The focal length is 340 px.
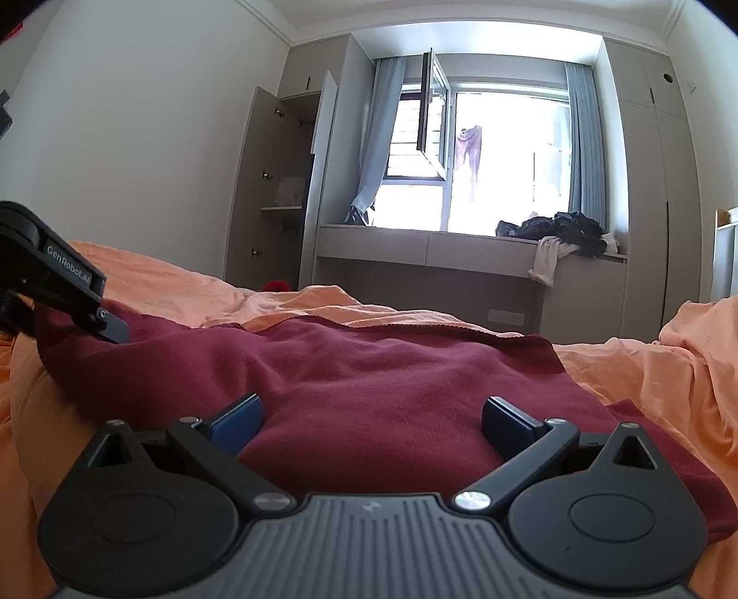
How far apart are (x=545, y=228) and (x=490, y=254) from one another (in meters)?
0.351

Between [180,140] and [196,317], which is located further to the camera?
[180,140]

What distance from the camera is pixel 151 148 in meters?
1.395

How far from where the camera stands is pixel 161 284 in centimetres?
73.5

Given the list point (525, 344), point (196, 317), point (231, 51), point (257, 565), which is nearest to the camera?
point (257, 565)

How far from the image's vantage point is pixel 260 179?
2223 millimetres

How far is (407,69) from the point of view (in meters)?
2.321

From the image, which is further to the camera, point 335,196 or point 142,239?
point 335,196

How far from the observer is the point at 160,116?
4.506 feet

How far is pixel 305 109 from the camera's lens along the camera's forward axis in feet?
7.525

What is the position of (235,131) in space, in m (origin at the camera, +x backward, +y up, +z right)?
(-1.913, 1.286, -0.924)

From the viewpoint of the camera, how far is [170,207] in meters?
1.632

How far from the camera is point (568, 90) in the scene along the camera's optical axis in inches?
71.14

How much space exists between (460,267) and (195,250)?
1560 millimetres

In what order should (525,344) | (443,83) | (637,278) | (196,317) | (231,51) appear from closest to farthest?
(525,344), (196,317), (637,278), (231,51), (443,83)

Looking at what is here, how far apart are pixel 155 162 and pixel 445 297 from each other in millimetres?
2045

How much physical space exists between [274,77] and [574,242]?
239.0 centimetres

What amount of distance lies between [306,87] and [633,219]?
92.24 inches

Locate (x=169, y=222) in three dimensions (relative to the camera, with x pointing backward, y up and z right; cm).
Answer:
(-165.0, 57.1, -115.6)

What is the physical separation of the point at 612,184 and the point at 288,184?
2260mm

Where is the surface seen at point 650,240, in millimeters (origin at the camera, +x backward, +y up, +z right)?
(-1377, 448, 1509)

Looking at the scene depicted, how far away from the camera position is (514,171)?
231.5 centimetres

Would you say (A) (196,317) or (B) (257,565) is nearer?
(B) (257,565)
